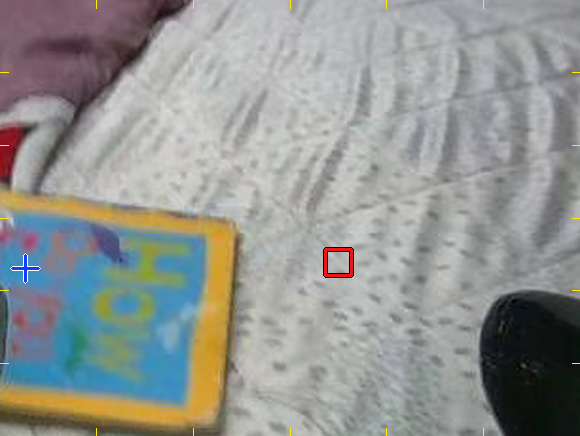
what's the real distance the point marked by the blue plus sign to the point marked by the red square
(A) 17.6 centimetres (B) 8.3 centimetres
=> A
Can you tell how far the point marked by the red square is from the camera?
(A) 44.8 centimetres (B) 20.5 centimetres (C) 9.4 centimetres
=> A
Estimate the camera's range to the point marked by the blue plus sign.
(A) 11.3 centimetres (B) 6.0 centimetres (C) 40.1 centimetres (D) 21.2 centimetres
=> C
